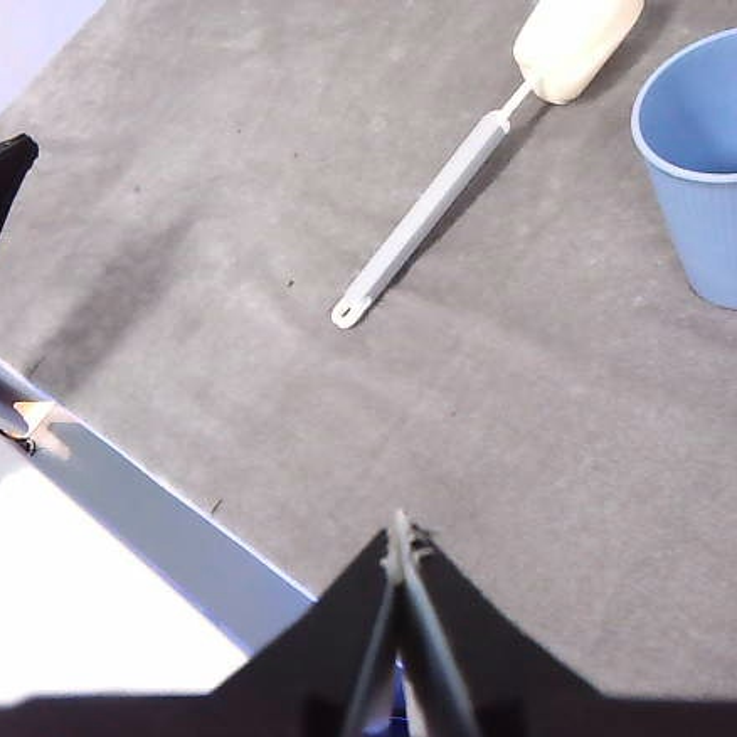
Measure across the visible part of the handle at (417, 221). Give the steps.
True span ~ 16.4 cm
Endpoints: (337, 325), (503, 113)
Span in pixels = sqrt((503 - 337)**2 + (325 - 113)**2) = 269 px
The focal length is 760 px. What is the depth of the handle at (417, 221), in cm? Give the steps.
Distance = focal length * true span / span in pixels = 760 * 16.4 / 269 = 46.3 cm
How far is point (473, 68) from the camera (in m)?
0.532
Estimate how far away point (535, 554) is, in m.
0.356
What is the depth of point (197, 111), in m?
0.637
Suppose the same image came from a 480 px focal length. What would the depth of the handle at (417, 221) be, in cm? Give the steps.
Distance = focal length * true span / span in pixels = 480 * 16.4 / 269 = 29.3 cm
